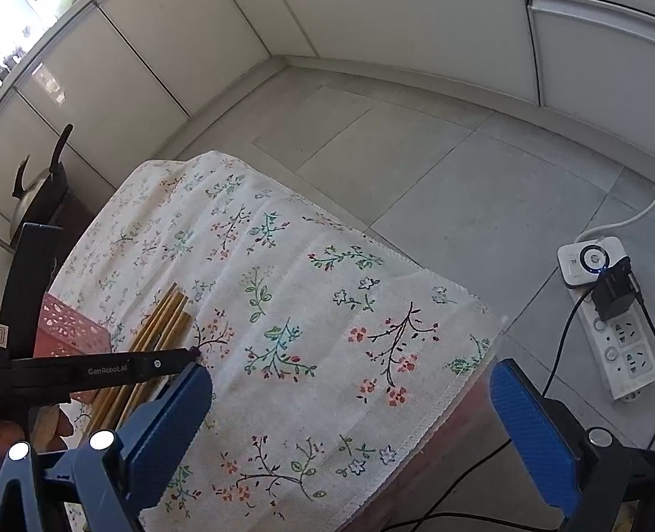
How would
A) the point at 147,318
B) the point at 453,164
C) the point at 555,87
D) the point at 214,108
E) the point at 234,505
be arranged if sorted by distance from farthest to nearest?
1. the point at 214,108
2. the point at 453,164
3. the point at 555,87
4. the point at 147,318
5. the point at 234,505

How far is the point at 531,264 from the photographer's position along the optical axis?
42.8 centimetres

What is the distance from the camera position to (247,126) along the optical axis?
3.582 feet

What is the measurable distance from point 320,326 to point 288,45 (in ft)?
3.74

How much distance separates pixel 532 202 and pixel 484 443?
0.36m

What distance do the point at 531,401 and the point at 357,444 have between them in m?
0.11

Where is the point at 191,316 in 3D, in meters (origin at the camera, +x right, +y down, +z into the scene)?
(-0.118, 0.043, 0.282)

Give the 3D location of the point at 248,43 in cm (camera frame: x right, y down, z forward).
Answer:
(-32.2, -86.4, 113.0)

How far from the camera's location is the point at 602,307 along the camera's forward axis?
0.988 ft

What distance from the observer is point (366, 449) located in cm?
16.2

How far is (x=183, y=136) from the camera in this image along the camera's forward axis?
122.4 cm

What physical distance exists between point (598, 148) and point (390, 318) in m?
0.54

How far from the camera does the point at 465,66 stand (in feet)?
1.75

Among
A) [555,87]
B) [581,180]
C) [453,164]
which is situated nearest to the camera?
[555,87]

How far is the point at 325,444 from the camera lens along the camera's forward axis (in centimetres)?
17.3

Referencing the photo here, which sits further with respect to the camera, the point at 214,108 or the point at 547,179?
the point at 214,108

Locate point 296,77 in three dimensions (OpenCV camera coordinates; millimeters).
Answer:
(-125, -703, 1158)

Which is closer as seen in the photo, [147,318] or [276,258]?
[276,258]

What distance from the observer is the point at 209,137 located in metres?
1.20

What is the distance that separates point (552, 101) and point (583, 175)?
0.13 meters

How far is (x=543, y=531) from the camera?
0.25 m

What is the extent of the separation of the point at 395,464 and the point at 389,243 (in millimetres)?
442

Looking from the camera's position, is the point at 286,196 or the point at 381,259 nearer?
the point at 381,259
